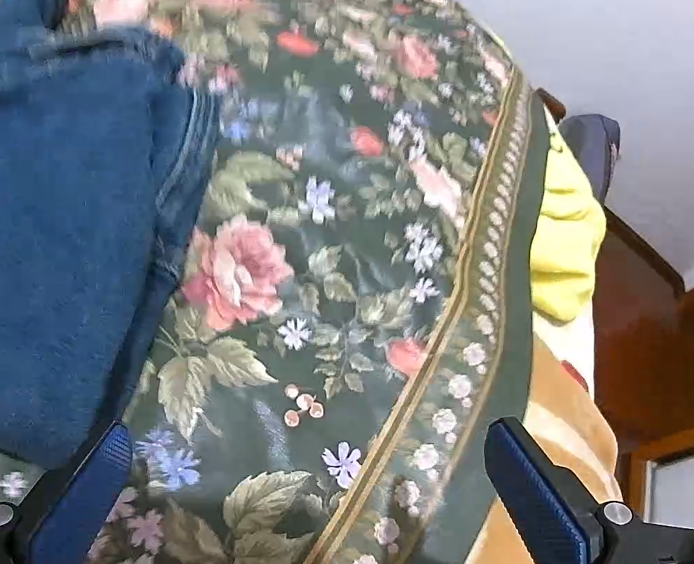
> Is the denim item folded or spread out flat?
Folded
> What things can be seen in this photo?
Blue jeans, a dark green floral cover, yellow cloth, an orange-tan cloth, gripper fingers, a reddish-brown floor and a pale wall
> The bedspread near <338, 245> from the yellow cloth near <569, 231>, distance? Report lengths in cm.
24.3
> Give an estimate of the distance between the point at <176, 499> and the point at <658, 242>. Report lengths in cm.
209.1
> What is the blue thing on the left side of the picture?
A pair of jeans
